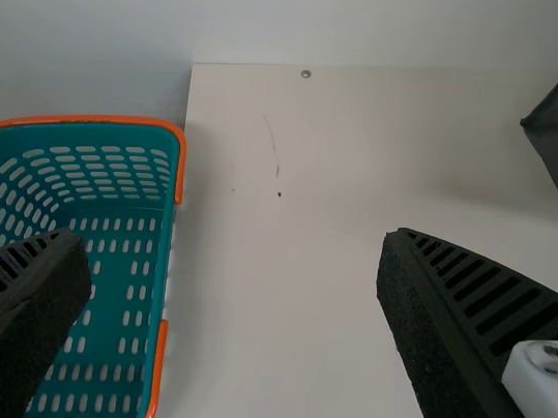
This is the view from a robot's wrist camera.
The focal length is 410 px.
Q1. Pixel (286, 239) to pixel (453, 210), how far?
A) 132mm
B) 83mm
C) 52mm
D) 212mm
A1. D)

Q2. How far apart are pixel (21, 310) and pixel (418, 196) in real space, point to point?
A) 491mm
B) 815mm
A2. A)

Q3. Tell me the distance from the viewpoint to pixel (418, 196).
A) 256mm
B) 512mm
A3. B)

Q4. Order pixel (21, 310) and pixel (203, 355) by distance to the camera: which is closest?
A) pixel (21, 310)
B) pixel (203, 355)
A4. A)

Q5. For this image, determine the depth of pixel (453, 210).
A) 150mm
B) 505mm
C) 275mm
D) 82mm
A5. B)

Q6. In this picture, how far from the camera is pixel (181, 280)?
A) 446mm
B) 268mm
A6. A)

